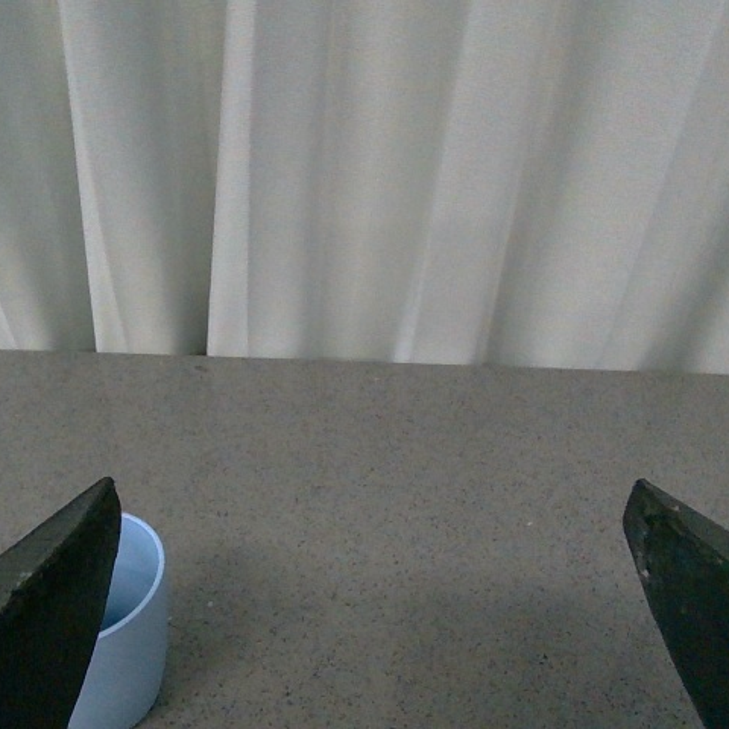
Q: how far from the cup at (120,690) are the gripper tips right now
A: 25.1 cm
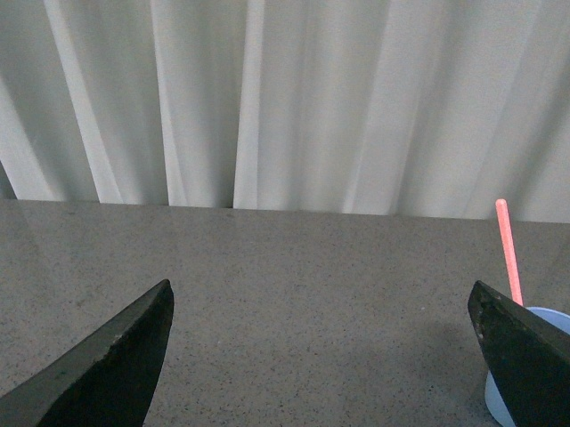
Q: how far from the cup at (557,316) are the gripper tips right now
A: 33.5 cm
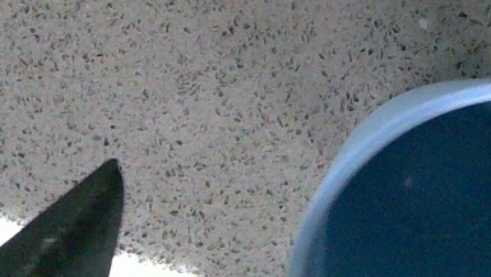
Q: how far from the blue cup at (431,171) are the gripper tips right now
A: 8.6 cm
